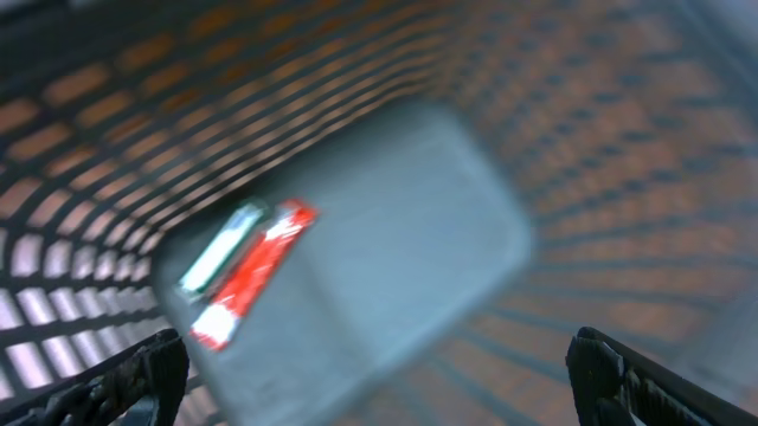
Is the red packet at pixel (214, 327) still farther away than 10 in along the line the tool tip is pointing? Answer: no
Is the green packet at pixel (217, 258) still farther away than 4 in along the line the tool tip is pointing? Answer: yes
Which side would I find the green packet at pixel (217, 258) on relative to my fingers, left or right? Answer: left
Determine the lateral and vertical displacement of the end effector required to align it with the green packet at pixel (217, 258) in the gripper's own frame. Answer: 14.7 cm to the left, 11.7 cm down
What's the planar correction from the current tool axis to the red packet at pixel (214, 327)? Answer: 15.2 cm to the left, 17.7 cm down
